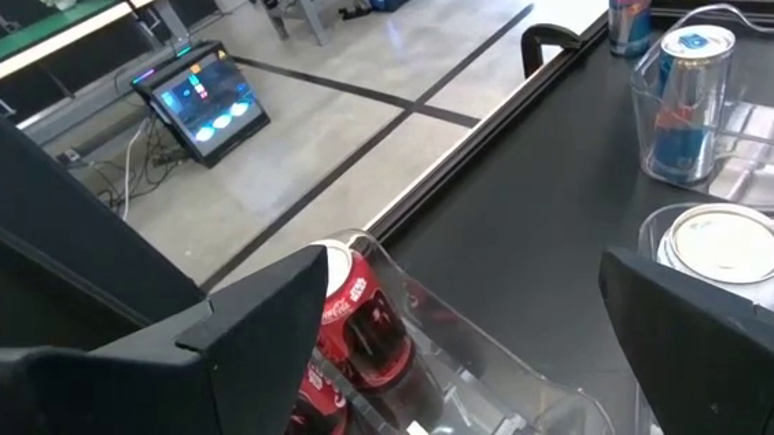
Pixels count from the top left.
[request] How big is the sideways gap from the hand to the silver-blue can, and which way (inches)?
[reply] Right 6.1 inches
[request] What advance is still needed to bring the fingertips level with the silver-blue can (inches)?
[reply] Roughly 4.9 inches
